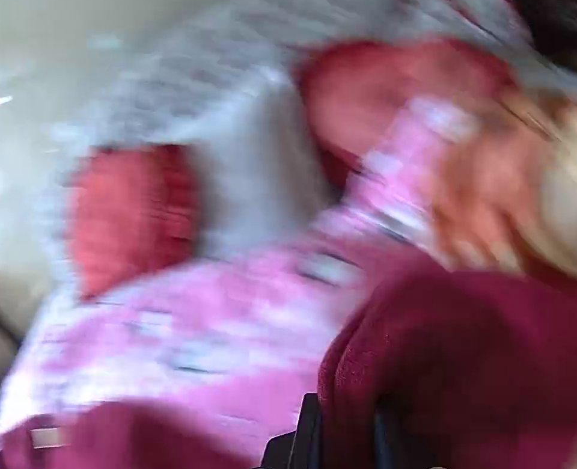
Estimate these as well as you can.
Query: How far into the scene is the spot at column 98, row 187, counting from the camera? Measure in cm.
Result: Its depth is about 72.5 cm.
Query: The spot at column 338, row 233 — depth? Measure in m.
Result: Roughly 0.332 m.
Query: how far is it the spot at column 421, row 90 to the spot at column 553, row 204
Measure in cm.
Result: Somewhere around 45.3 cm.
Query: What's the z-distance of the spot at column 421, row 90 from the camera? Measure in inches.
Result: Depth: 24.0 in.
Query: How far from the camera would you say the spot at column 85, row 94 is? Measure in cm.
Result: Somewhere near 103.5 cm.
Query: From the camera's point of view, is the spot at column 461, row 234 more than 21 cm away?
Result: Yep.
